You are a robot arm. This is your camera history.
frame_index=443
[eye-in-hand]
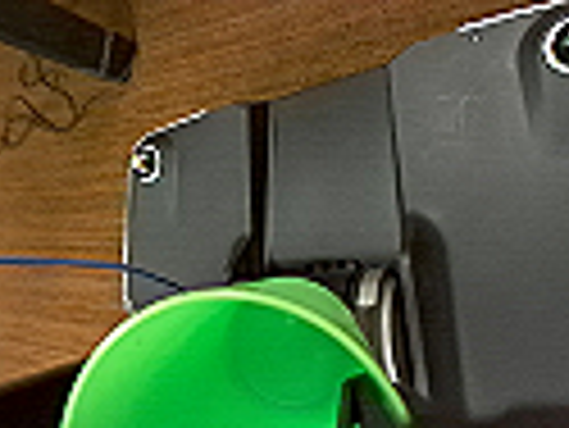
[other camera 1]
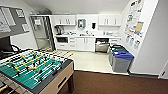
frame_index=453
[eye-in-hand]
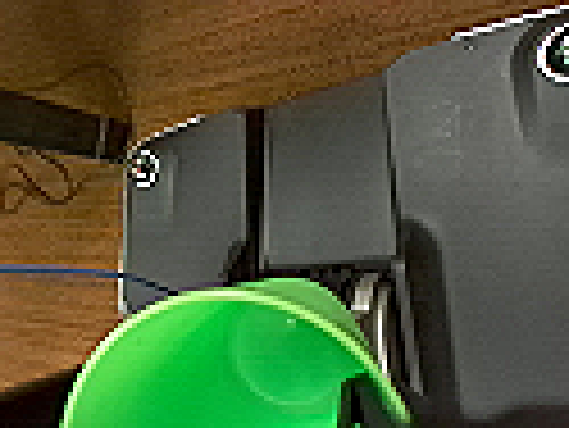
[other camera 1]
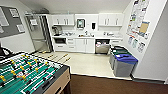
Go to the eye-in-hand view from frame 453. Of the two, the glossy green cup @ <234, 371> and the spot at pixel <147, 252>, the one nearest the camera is the glossy green cup @ <234, 371>.
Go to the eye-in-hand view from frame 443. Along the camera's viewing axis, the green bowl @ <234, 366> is 17.6 cm out.
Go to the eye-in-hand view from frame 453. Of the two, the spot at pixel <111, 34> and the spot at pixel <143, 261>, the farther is the spot at pixel <111, 34>.
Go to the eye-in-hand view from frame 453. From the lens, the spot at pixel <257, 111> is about 57.8 cm away.
